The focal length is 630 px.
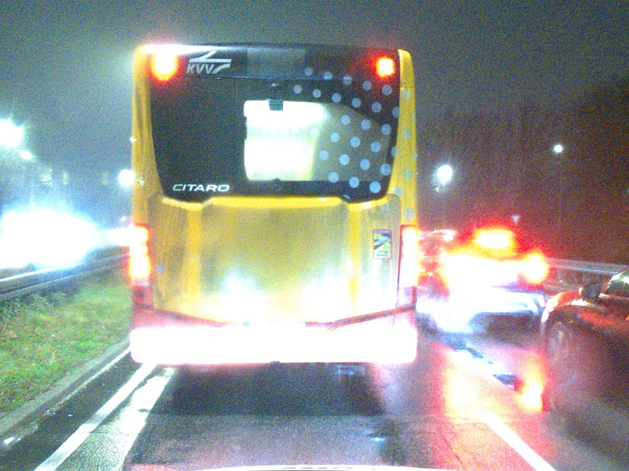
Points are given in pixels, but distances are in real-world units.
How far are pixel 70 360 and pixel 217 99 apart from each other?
340cm

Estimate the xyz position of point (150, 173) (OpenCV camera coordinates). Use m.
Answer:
(-1.38, -0.50, 5.30)

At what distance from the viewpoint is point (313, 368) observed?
17.4 feet

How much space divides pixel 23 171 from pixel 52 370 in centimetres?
6562

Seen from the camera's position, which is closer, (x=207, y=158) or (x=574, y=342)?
(x=207, y=158)

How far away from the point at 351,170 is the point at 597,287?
2.52 m

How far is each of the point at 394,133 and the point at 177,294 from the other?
2.25m

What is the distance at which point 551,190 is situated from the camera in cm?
4420

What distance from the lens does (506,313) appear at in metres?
10.1

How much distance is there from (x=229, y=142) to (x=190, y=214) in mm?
660

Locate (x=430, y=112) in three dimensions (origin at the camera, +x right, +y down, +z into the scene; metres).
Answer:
(0.99, -1.00, 5.43)

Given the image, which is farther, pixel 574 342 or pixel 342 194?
pixel 574 342

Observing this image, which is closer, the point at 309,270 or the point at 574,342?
the point at 309,270

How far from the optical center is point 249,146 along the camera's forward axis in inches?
209

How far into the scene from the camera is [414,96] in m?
5.42

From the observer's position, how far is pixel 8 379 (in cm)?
583

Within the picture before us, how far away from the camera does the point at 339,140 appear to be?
5385mm

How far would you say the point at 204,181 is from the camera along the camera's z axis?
5.33 metres

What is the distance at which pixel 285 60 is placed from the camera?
5409mm

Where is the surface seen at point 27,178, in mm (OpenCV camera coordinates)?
(-26958, -5102, 58885)

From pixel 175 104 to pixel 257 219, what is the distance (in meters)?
1.16
